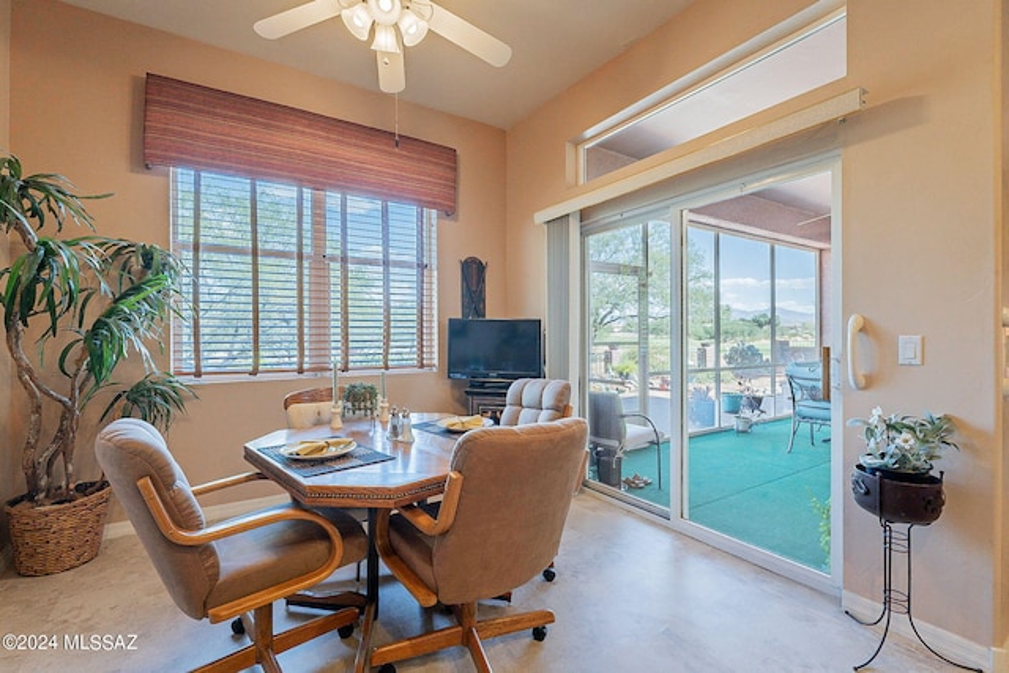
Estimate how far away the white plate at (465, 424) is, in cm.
246.6
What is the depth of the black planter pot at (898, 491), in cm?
172.8
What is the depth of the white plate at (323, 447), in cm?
191.1
